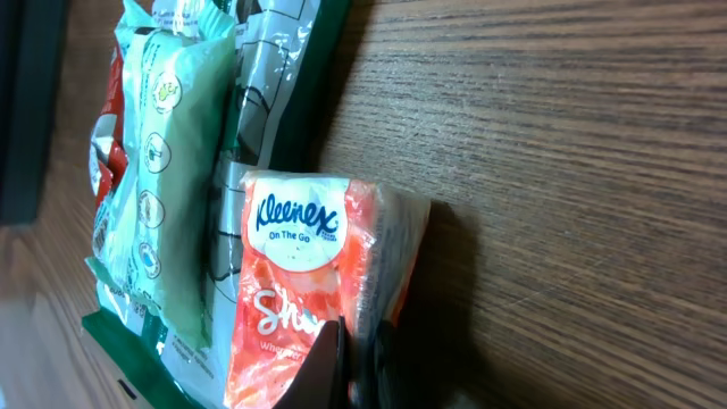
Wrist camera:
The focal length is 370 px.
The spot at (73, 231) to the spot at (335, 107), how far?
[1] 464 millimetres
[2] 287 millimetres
2

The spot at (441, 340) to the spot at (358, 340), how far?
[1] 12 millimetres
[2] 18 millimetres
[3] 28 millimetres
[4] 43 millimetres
3

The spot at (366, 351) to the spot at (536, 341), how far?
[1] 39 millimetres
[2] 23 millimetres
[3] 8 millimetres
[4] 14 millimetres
1

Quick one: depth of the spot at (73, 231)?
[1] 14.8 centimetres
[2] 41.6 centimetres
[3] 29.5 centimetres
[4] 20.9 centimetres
3

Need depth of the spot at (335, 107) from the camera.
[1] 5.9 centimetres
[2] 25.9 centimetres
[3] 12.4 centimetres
3

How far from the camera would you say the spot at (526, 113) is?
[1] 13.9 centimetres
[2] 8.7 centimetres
2

